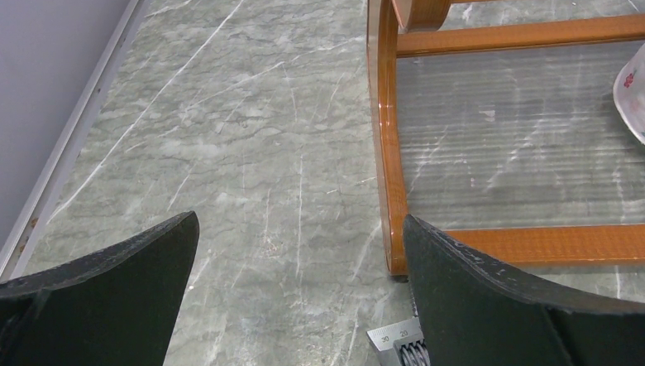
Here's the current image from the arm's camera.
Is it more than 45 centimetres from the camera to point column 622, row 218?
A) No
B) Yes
A)
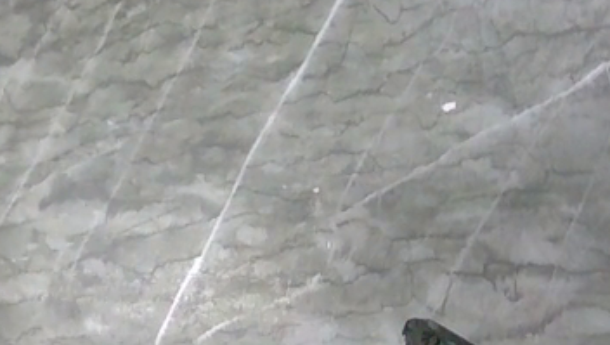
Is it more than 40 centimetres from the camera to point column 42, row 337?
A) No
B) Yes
A)
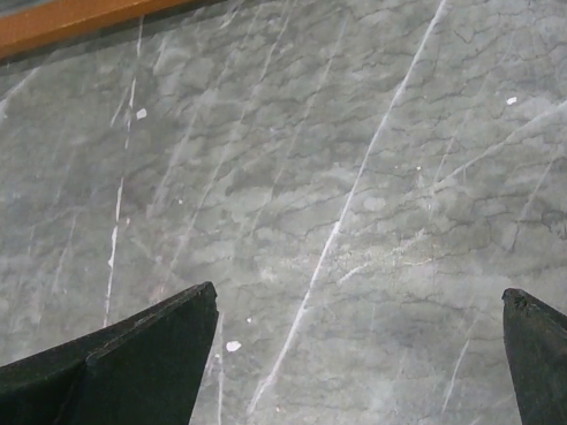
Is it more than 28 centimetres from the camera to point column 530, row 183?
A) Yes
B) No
B)
